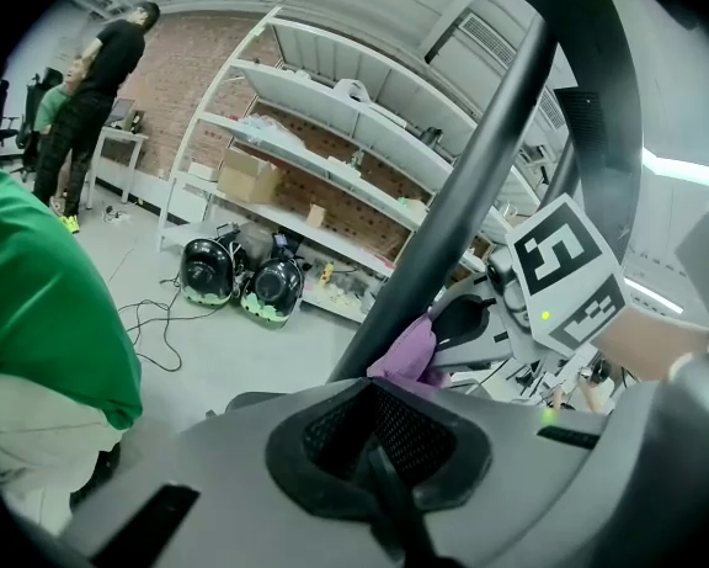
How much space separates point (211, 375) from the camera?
631 mm

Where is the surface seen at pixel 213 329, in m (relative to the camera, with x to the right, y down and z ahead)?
(-0.734, 0.231, 0.833)

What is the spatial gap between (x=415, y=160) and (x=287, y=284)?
1252 mm

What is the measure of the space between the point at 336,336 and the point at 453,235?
127.5 centimetres

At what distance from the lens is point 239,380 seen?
0.69 m

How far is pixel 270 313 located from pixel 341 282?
747mm

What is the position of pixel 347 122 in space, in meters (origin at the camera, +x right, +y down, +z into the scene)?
(-0.067, -1.196, 1.137)

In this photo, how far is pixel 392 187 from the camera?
5.427 ft

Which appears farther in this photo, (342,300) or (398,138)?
(342,300)

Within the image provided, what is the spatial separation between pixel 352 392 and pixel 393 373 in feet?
0.26

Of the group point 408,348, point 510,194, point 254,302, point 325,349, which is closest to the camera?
point 408,348

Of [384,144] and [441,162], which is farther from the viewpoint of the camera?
[384,144]

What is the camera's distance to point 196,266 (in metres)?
0.76

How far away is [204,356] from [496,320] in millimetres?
1008

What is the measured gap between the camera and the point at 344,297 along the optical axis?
57.79 inches

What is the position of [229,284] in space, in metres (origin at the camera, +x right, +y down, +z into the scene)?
(-0.677, -0.003, 0.915)

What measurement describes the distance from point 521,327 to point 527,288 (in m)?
0.03

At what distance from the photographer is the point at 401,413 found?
77mm

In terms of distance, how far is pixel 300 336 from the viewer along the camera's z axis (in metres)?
1.15

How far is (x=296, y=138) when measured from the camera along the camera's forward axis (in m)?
1.02

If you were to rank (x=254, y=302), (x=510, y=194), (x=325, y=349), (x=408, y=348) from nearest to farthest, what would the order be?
(x=408, y=348), (x=254, y=302), (x=325, y=349), (x=510, y=194)

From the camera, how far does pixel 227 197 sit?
3.214 ft
